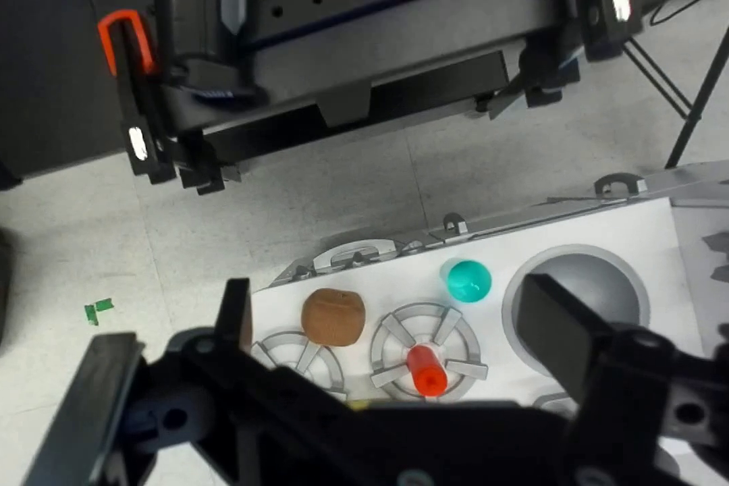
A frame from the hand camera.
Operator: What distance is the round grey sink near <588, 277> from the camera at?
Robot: Somewhere near 60.3 centimeters.
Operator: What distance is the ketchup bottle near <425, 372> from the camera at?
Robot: Somewhere near 52.9 centimeters.
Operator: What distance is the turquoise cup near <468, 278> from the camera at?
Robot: Somewhere near 54.7 centimeters.
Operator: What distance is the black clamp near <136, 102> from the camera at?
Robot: Somewhere near 30.9 centimeters.
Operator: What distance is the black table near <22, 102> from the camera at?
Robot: Somewhere near 34.5 centimeters.
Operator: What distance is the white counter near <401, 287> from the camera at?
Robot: Somewhere near 62.2 centimeters.
